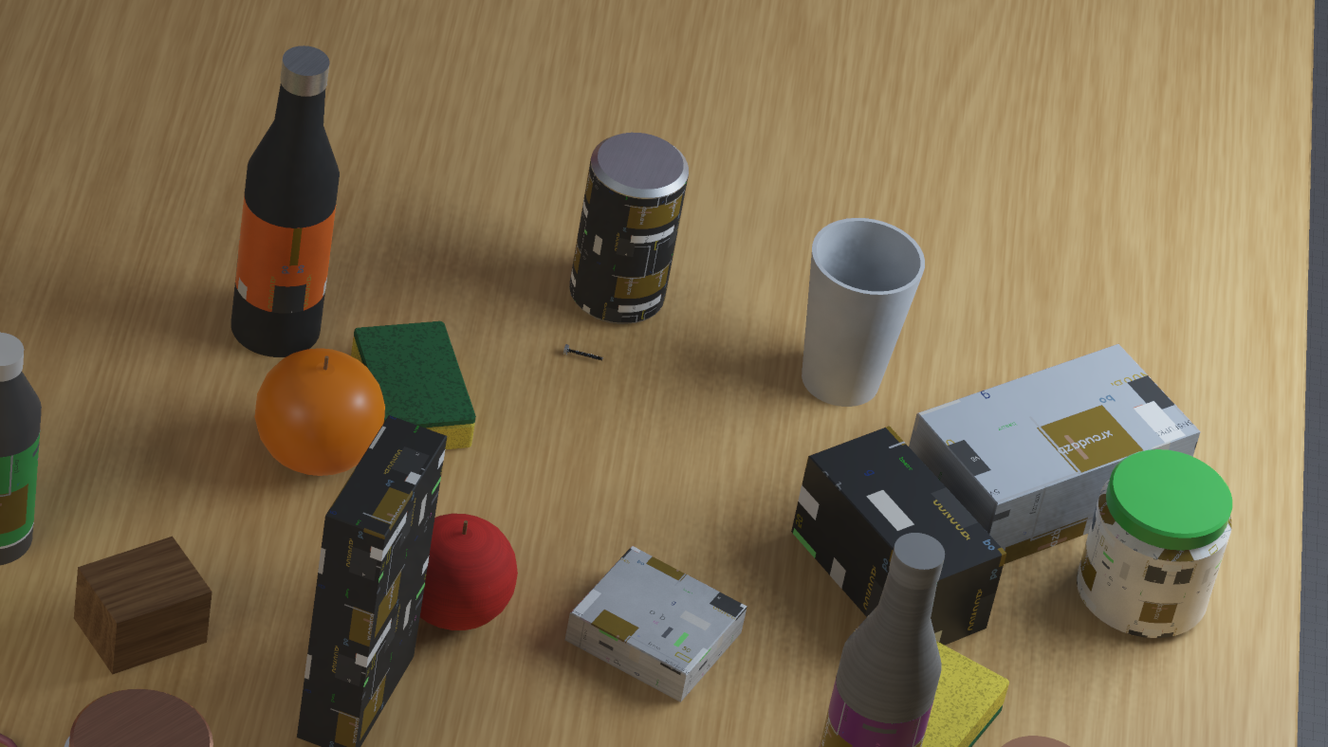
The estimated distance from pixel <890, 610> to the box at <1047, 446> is 0.3 m.
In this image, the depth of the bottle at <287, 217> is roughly 3.0 m.
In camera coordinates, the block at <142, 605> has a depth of 2.9 m.
